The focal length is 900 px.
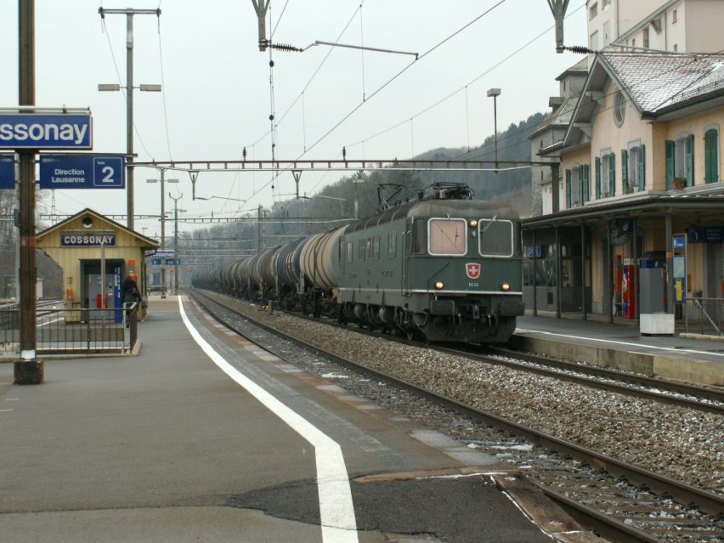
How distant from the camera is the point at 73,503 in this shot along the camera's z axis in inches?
236

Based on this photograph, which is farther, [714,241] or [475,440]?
[714,241]

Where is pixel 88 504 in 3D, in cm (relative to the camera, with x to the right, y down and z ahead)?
(-180, 154, 597)

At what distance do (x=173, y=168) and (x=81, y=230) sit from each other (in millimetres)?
7686

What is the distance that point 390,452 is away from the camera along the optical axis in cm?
745

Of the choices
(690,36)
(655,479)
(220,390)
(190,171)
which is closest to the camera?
(655,479)

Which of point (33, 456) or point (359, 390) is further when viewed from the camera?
point (359, 390)

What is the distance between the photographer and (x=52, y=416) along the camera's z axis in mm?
9860

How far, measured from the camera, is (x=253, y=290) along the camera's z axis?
54.6m

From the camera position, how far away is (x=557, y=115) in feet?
170

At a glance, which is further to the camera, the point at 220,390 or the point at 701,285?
the point at 701,285

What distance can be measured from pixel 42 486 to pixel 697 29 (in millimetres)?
53916

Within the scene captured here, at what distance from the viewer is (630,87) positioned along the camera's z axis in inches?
1186

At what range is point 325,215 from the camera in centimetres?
7484

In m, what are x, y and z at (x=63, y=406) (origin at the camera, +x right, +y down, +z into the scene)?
(-3.52, 1.59, 10.68)

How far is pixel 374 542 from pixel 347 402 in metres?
6.12

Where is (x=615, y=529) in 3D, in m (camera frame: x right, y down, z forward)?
(1.67, 1.70, 5.87)

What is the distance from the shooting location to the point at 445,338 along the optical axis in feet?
66.1

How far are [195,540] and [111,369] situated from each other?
35.5 feet

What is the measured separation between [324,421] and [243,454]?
1.81 meters

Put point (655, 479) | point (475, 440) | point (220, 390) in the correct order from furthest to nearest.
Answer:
point (220, 390) → point (475, 440) → point (655, 479)

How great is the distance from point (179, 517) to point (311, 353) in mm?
14499

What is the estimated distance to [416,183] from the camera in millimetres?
78599
